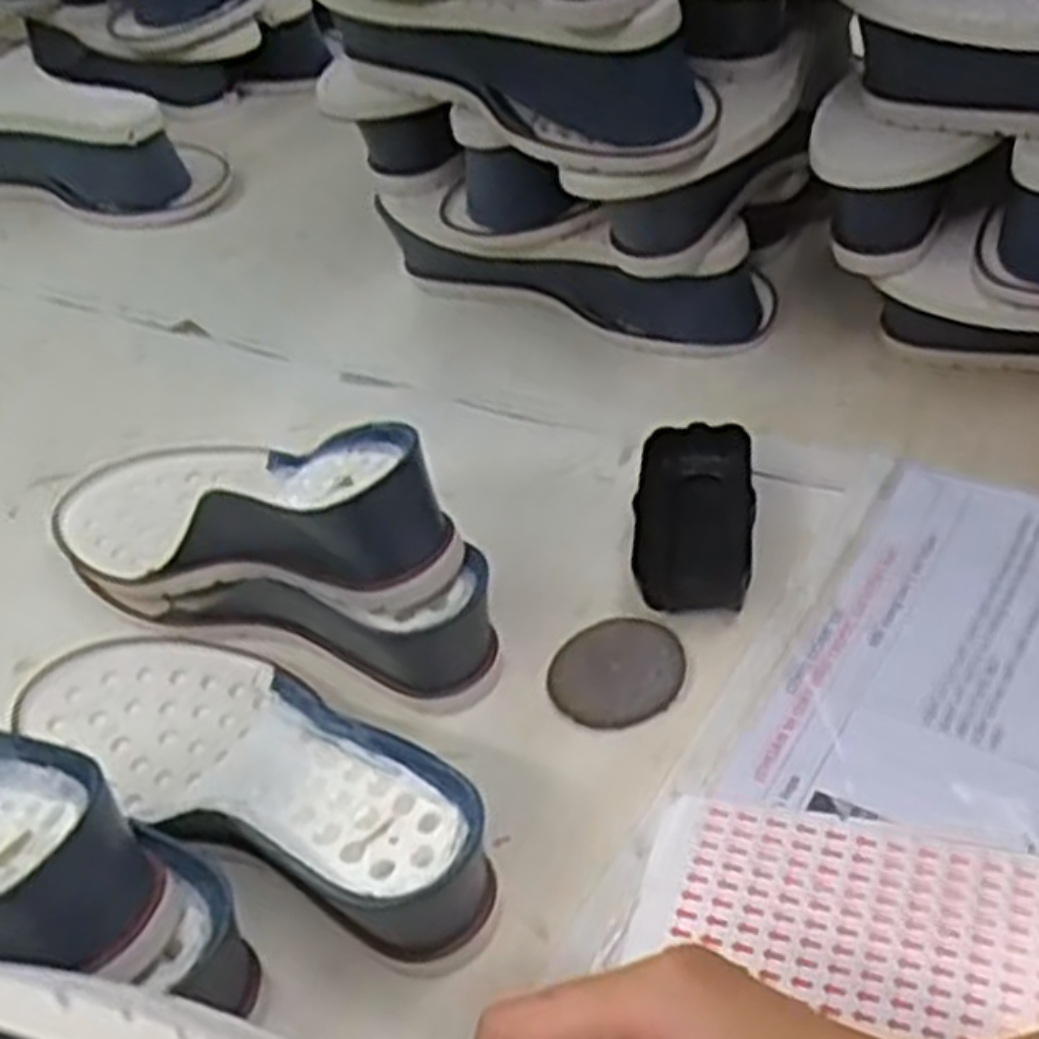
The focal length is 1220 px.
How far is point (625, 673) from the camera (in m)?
0.51
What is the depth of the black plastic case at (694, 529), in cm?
57.2
